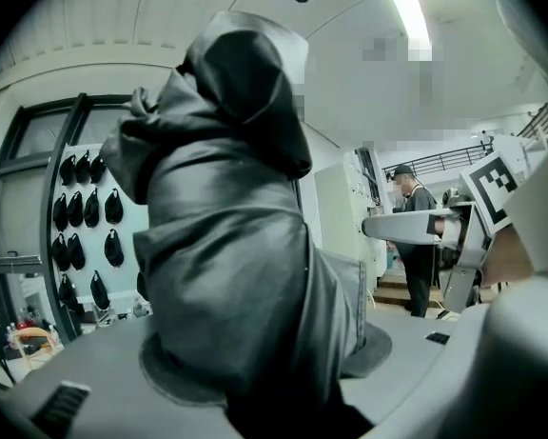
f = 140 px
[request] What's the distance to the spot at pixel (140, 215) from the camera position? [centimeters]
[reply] 86.0 centimeters
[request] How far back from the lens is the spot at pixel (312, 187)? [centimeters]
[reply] 173.6 centimeters
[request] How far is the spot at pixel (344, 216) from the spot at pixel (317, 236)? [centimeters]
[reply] 41.5 centimeters
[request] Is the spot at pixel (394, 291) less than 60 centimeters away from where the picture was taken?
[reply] no
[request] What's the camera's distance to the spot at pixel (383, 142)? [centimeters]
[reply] 568.3 centimeters
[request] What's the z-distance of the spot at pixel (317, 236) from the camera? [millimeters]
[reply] 1678 millimeters
